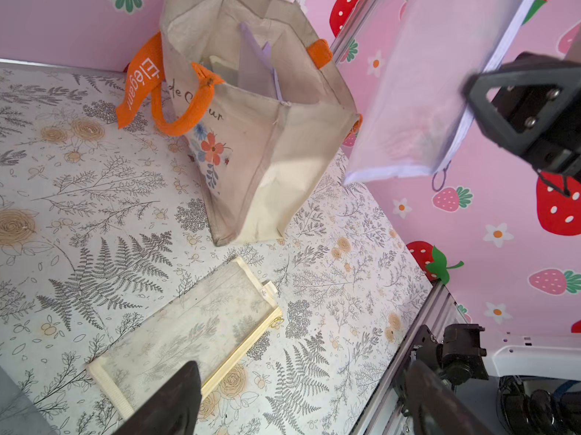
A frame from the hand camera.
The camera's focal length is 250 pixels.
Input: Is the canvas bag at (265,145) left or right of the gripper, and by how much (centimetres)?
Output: Left by 5.0 cm.
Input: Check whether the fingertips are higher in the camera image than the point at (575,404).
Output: Yes.
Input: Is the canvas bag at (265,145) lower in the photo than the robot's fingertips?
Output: No.
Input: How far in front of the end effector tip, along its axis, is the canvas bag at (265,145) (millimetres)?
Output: Around 243 mm.
